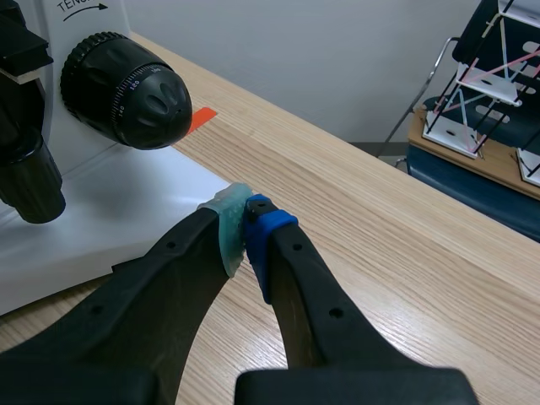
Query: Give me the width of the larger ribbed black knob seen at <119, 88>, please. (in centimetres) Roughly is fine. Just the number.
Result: 7
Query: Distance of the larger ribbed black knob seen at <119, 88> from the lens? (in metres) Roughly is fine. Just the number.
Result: 0.16
